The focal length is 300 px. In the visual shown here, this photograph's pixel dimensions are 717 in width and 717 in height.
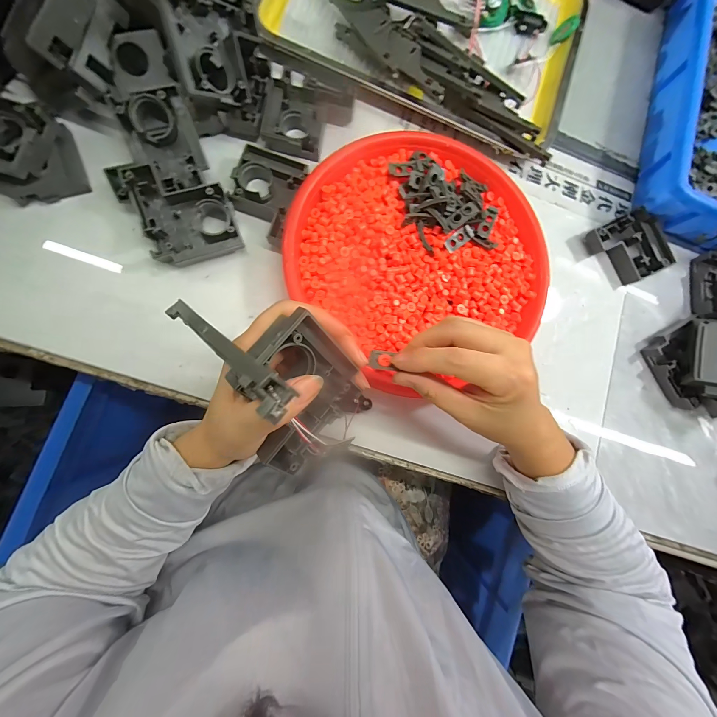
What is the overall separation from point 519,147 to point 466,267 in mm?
155

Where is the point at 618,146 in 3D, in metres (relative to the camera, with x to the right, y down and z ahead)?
(0.330, -0.269, 0.383)

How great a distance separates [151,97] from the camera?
0.248m

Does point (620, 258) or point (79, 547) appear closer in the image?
point (79, 547)

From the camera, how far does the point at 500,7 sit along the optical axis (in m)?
0.338

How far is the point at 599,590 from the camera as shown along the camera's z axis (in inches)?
9.70

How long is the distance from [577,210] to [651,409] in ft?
0.798

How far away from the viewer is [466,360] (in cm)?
18.2

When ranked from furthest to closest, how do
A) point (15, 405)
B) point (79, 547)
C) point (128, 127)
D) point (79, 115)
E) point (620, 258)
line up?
1. point (15, 405)
2. point (620, 258)
3. point (79, 115)
4. point (128, 127)
5. point (79, 547)

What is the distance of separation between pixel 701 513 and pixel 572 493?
248 mm

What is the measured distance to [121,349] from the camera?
264mm

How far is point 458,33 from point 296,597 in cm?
56.9

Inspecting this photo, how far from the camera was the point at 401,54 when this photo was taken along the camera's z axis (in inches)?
11.84

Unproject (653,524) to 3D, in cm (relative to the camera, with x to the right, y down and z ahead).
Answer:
(31.8, 17.9, 32.5)

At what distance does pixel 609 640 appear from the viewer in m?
0.219

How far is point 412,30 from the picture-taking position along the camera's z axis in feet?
1.018

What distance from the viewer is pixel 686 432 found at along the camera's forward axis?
13.55 inches

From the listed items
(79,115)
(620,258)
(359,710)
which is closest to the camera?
(359,710)

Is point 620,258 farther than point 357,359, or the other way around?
point 620,258

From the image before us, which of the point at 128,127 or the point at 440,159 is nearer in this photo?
the point at 128,127

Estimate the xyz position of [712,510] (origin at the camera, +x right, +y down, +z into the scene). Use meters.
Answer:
(0.395, 0.169, 0.337)

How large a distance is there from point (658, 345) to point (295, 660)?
43.9 centimetres

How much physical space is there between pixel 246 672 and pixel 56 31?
442mm
